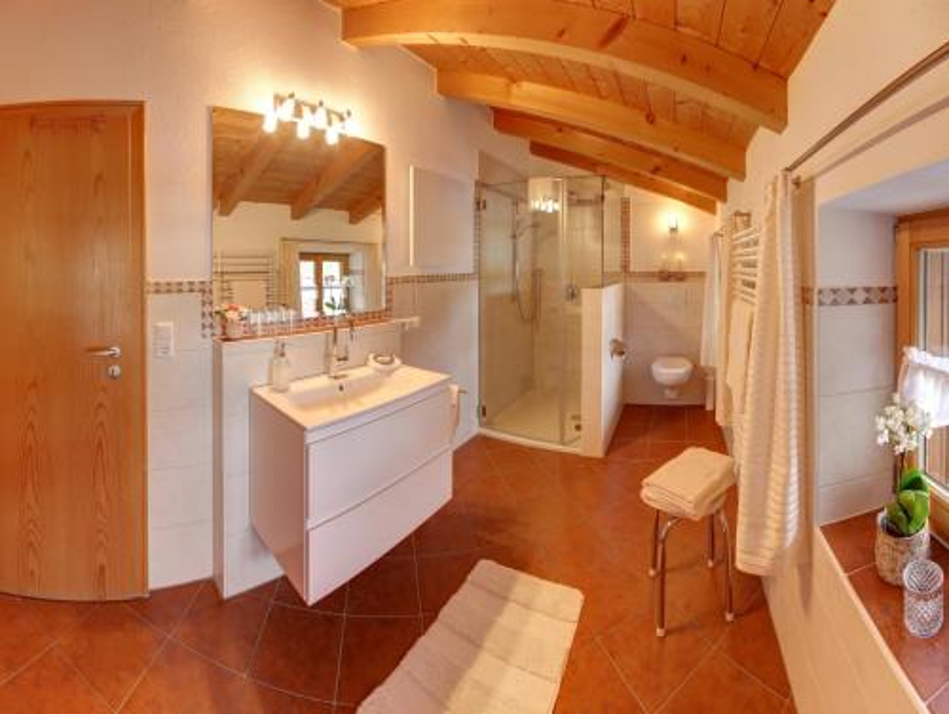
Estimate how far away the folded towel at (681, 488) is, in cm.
201.8
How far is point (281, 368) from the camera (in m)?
2.229
